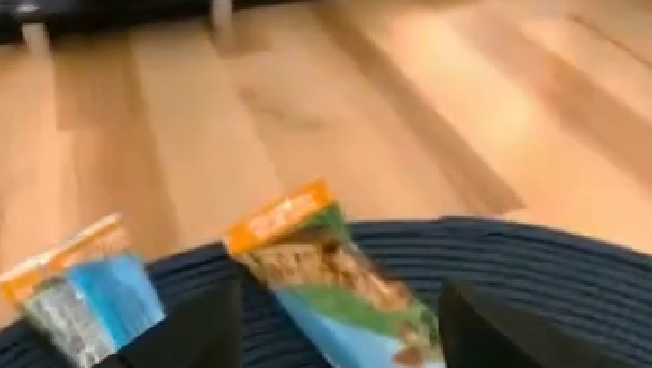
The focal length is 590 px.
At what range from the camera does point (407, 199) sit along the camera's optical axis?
23.7 centimetres

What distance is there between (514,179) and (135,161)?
0.162 m

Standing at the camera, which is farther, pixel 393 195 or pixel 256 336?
pixel 393 195

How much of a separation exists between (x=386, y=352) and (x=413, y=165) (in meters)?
0.116

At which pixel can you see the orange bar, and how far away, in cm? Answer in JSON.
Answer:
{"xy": [362, 316], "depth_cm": 16.2}

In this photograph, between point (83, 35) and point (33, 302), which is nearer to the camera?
point (33, 302)

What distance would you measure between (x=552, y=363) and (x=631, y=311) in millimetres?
143

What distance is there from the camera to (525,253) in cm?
21.2

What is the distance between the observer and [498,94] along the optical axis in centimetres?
30.2

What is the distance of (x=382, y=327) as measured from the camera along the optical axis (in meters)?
0.159

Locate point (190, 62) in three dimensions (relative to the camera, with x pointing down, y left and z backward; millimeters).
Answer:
(-67, 75, -321)

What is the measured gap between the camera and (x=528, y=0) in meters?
0.395

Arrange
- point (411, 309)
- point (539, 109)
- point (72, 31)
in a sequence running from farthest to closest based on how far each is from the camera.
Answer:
point (72, 31) → point (539, 109) → point (411, 309)

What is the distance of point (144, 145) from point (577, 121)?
0.202 m

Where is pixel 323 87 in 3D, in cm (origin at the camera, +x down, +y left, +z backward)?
(-4.9, 0.2, -30.3)

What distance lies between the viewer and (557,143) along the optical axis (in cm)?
27.0

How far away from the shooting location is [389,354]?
15.3 cm

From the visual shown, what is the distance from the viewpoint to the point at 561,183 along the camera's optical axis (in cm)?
24.8
